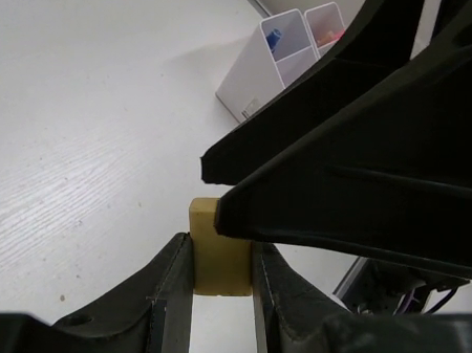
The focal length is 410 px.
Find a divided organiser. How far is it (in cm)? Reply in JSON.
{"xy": [266, 47], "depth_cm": 49.7}
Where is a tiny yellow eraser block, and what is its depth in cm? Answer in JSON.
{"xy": [220, 257], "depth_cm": 13.7}
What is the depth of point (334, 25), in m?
0.626
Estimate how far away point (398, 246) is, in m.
0.118
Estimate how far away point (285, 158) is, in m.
0.112
